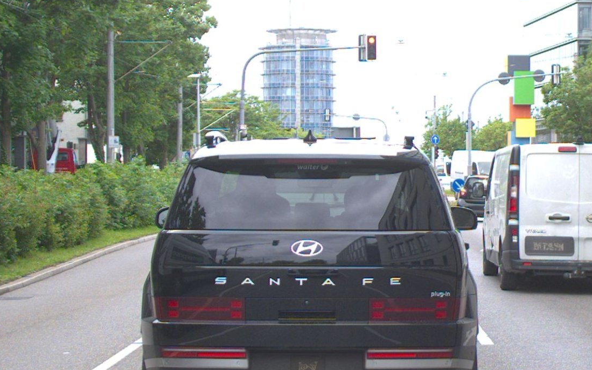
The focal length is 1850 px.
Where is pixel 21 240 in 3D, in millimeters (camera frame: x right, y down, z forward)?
(-4256, 853, 28750)

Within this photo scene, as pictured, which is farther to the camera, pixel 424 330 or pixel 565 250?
pixel 565 250

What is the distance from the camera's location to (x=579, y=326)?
18.7 meters

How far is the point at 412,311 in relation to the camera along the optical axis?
9182 millimetres

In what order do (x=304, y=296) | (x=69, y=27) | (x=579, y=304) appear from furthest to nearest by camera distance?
1. (x=69, y=27)
2. (x=579, y=304)
3. (x=304, y=296)

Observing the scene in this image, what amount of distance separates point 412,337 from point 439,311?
0.62ft

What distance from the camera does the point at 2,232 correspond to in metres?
26.7

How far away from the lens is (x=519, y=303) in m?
22.0

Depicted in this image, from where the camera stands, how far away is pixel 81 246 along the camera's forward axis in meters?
34.3

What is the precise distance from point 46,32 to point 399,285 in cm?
4811

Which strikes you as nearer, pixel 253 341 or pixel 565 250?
pixel 253 341

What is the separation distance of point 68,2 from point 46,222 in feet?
97.4

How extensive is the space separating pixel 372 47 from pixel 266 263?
58.4 m

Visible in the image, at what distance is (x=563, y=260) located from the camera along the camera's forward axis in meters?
23.1

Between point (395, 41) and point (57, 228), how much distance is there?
37.8 meters

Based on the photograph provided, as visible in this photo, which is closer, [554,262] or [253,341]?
[253,341]

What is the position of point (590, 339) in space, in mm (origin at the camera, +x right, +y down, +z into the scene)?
(2784, 1449, 17369)

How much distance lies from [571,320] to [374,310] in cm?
1047

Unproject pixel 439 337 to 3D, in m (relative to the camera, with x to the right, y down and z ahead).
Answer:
(0.72, 0.76, 9.25)

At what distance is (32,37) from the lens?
5584cm

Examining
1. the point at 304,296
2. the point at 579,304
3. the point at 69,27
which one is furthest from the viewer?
the point at 69,27

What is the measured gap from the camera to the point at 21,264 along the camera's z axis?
1120 inches

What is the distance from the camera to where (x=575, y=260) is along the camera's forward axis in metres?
23.1
